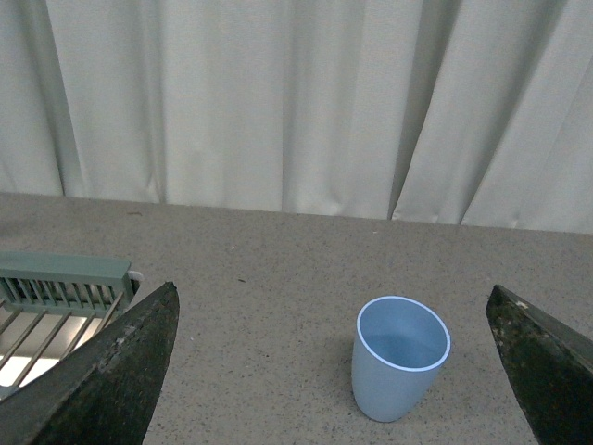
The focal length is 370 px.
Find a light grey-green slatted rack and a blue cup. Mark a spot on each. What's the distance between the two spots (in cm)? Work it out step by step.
Light grey-green slatted rack: at (56, 287), depth ≈ 47.0 cm
Blue cup: at (402, 343), depth ≈ 36.2 cm
Offset in the image plane ≈ 41.3 cm
Depth offset = 47.0 - 36.2 = 10.8 cm
Straight-line distance = sqrt(offset in the image plane^2 + depth offset^2) = sqrt(41.3^2 + 10.8^2) = 42.7 cm
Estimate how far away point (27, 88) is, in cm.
54.5
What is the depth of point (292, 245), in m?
0.570
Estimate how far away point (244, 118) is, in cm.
55.4
